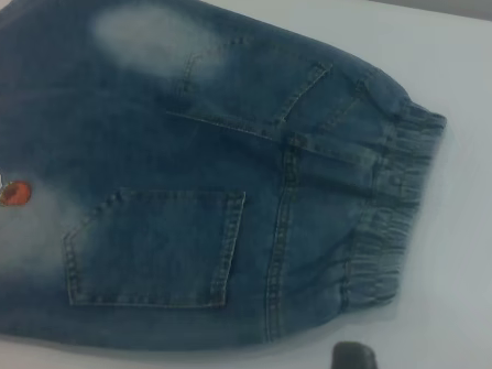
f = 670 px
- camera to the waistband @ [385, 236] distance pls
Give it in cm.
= 52.9
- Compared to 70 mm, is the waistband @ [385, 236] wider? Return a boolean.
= False
